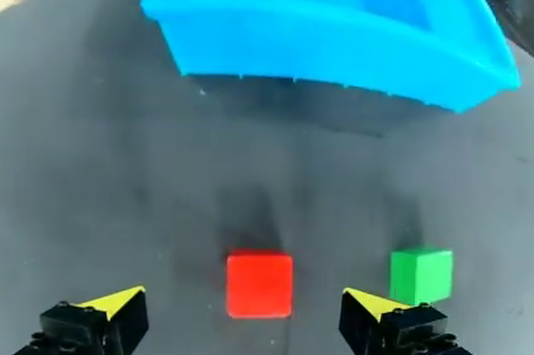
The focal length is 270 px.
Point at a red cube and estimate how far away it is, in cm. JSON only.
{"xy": [259, 275], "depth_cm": 11.7}
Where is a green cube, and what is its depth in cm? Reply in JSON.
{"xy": [419, 270], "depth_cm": 12.0}
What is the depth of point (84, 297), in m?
0.142
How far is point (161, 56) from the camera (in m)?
0.161
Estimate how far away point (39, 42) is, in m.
0.163
